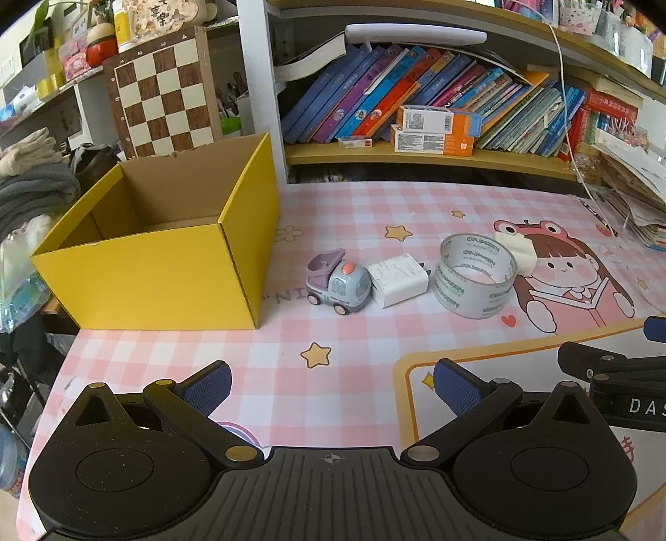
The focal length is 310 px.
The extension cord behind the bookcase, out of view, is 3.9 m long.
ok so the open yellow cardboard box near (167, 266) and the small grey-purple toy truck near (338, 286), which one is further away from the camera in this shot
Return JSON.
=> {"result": "small grey-purple toy truck"}
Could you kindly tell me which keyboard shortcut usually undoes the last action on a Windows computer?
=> Ctrl+Z
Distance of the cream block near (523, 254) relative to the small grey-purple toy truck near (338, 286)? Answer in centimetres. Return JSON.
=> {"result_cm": 21.5}
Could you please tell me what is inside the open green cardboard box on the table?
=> The box is yellow, and no contents are visible.
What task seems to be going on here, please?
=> The gripper seems to be about to pick up small items from the table, perhaps to put them in the open box.
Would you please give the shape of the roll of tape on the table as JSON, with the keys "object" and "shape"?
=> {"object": "roll of tape", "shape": "ring"}
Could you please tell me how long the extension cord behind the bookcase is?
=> 3.9 m
